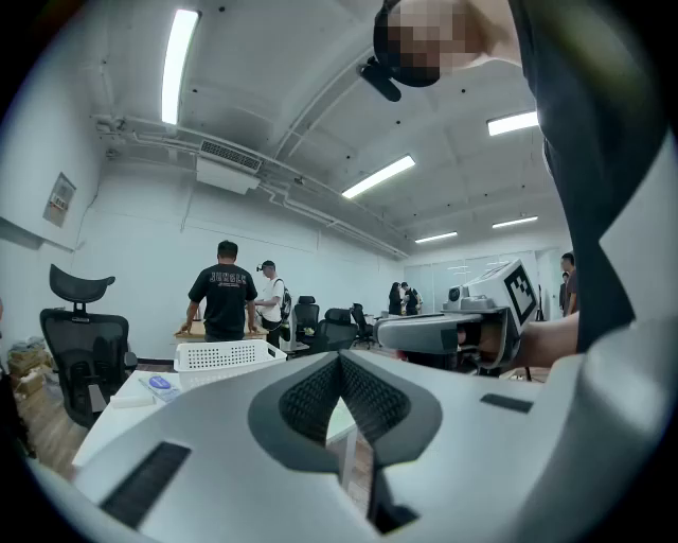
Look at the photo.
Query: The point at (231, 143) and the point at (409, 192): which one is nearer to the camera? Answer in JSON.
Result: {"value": "point at (231, 143)"}
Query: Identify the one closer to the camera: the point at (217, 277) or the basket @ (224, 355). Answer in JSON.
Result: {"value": "basket @ (224, 355)"}
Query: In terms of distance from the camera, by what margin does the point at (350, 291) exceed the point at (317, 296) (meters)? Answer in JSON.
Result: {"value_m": 0.71}
